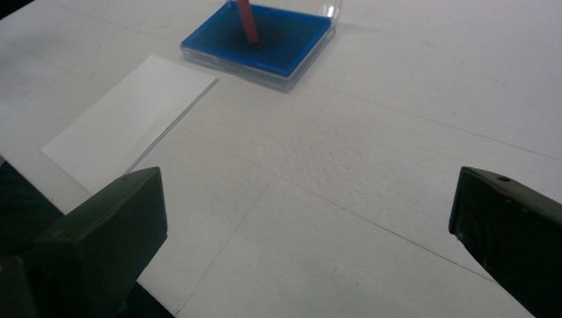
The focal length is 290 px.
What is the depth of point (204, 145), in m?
0.236
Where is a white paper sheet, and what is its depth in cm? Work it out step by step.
Position in the image: (112, 135)
Endpoints: (68, 173), (190, 69)
Size in pixels = √((190 - 68)² + (173 - 69)²) = 160 px
True size ≈ 14.7 cm
Distance from the camera = focal length × true size / size in pixels = 290 × 14.7 / 160 = 26.6 cm
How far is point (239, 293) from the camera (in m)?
0.168
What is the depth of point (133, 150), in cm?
25.0
